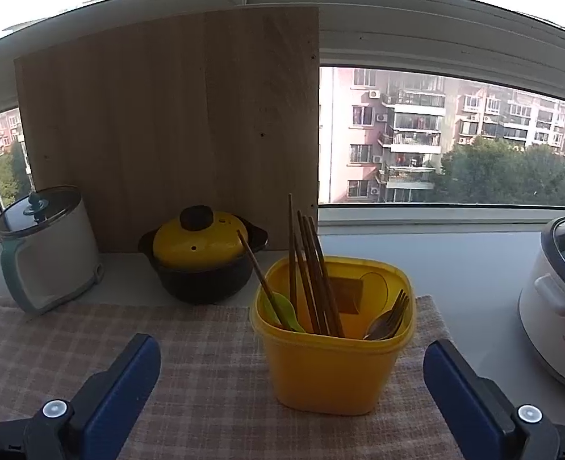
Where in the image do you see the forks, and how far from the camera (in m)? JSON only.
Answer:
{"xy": [391, 318], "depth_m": 0.328}

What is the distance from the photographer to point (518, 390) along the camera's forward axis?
0.34m

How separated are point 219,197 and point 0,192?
63.6cm

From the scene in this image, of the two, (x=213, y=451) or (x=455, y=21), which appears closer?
(x=213, y=451)

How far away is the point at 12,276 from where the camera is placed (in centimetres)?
40.1

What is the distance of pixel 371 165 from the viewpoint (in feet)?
2.21

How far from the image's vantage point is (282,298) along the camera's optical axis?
1.092 ft

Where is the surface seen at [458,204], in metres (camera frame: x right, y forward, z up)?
(0.393, 0.712, 0.058)

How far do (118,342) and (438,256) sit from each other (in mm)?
558

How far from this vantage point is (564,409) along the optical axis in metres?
0.29

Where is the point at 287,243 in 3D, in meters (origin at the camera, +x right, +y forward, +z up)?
(0.008, 0.627, -0.024)

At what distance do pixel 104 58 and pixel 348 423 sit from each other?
62.5 cm

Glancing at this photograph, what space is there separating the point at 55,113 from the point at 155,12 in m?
0.25

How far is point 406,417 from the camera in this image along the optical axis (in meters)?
0.33

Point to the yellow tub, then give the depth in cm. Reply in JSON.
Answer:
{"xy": [334, 344], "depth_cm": 26.6}

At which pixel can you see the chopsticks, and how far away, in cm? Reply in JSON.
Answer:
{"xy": [314, 276], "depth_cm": 35.5}

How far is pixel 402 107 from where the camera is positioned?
0.61 m

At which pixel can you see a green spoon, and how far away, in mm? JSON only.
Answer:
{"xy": [286, 310], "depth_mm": 332}

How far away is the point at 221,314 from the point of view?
1.605 feet

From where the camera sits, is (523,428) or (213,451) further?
(213,451)
